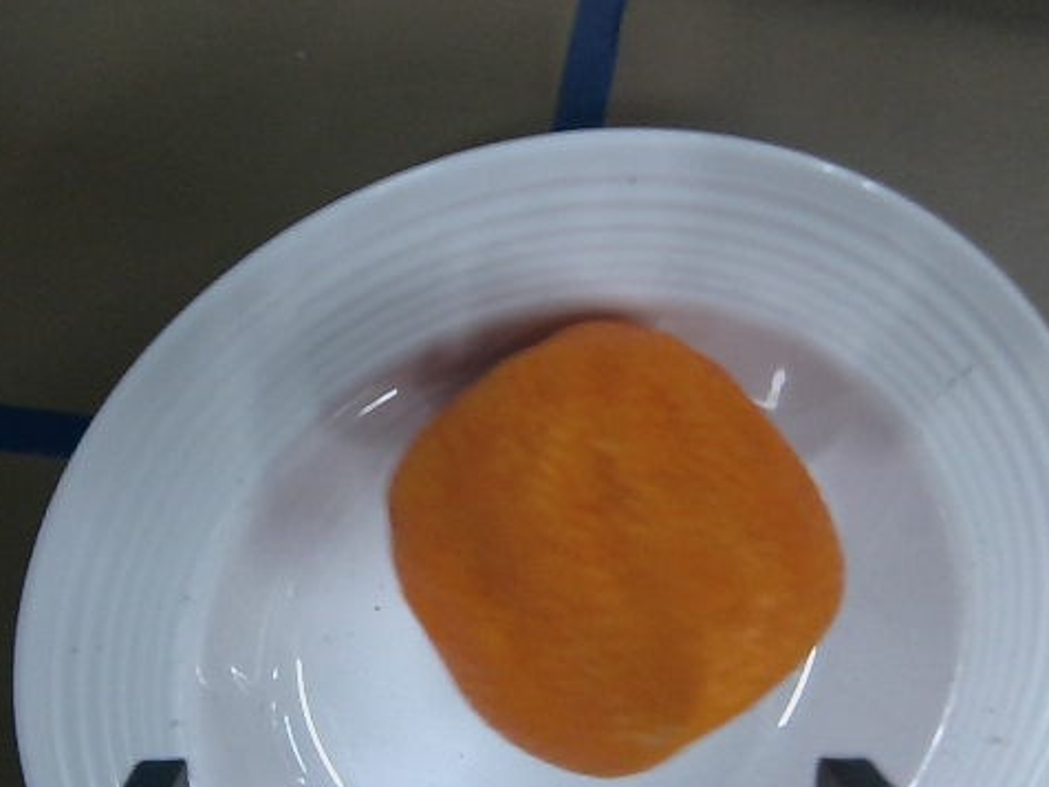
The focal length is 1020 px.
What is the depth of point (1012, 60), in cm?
20.5
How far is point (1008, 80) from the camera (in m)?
0.206
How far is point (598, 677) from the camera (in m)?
0.172
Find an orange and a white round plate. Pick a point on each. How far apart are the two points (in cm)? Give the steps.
Orange: pixel (620, 561), depth ~ 17.0 cm
White round plate: pixel (214, 616), depth ~ 19.9 cm
Offset in the image plane ~ 7.4 cm
Depth offset = 19.9 - 17.0 = 2.9 cm
Distance = sqrt(offset in the image plane**2 + depth offset**2) = sqrt(7.4**2 + 2.9**2) = 7.9 cm
